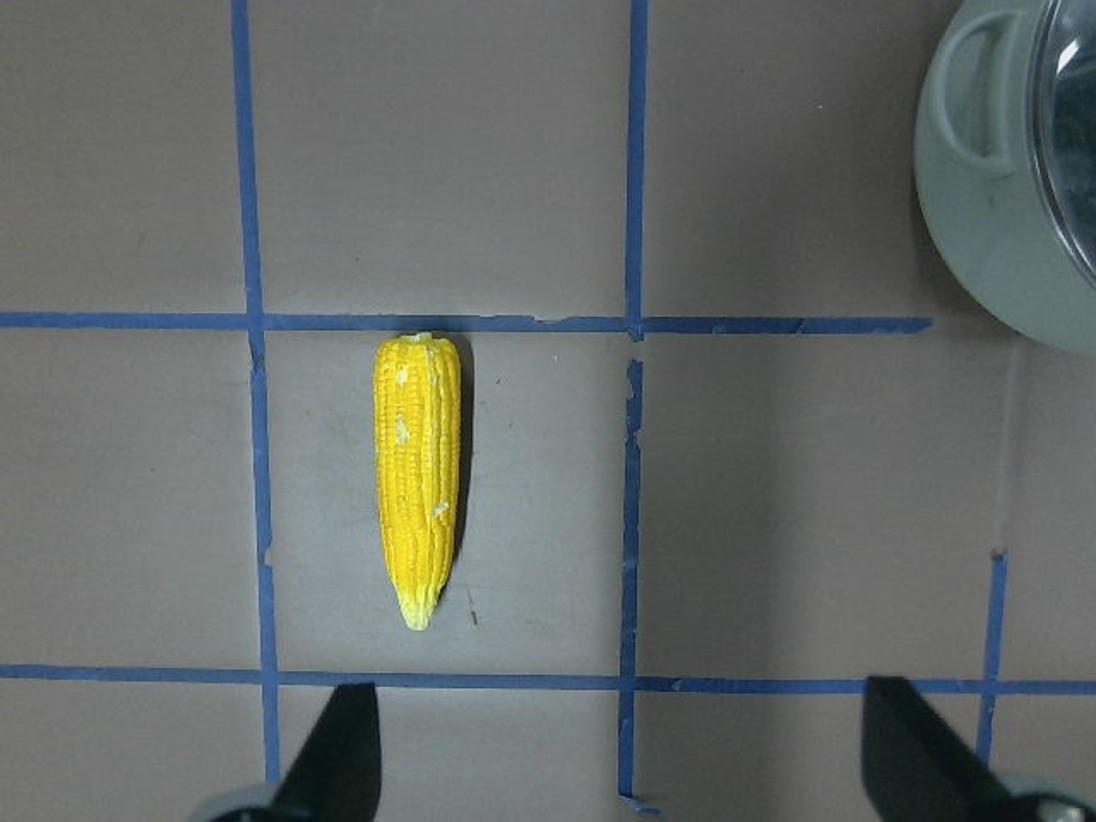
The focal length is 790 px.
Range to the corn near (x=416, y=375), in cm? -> 45.4
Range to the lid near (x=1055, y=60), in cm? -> 34.3
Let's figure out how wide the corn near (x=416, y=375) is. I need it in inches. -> 1.9
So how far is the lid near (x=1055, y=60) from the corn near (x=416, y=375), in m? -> 0.342
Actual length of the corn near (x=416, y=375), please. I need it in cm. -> 18.4
